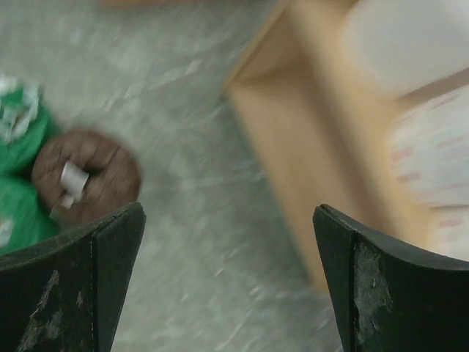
In image coordinates, the gripper lies on the following side of the green-wrapped roll at column 25, row 225: right.
Relative to the green-wrapped roll at column 25, row 225, the brown-ended roll at column 113, row 183 is on the right in the image.
